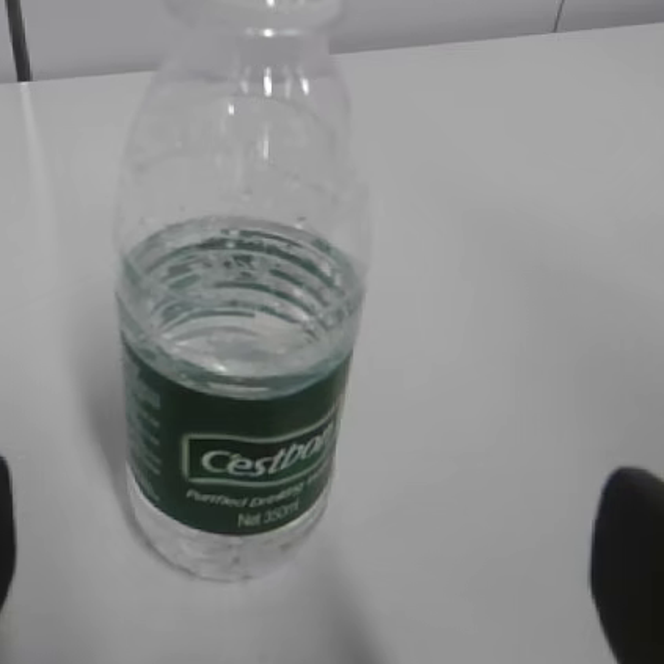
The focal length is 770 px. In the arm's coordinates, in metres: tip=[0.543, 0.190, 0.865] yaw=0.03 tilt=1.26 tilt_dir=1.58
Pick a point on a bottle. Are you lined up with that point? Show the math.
Bottle: at (251, 361)
Spot straight below the gripper: below the picture
Error right in the picture ≈ -0.012 m
Error up in the picture ≈ 0.046 m
Picture right, in the arm's axes = (cos(yaw), sin(yaw)) = (cos(0.03), sin(0.03)) = (1.000, 0.030)
Picture up, in the arm's axes = (-sin(yaw), cos(yaw)) = (-0.030, 1.000)
Move = error right * picture right + error up * picture up = -0.012 * (1.000, 0.030) + 0.046 * (-0.030, 1.000) = (-0.013, 0.046) m
New position = tip + move = (0.543, 0.190) + (-0.013, 0.046) = (0.530, 0.236) m
Length of the move = sqrt((-0.013)^2 + 0.046^2) = 0.048 m
Lined up (within 0.02 m)? 0.048 >= 0.02, so no
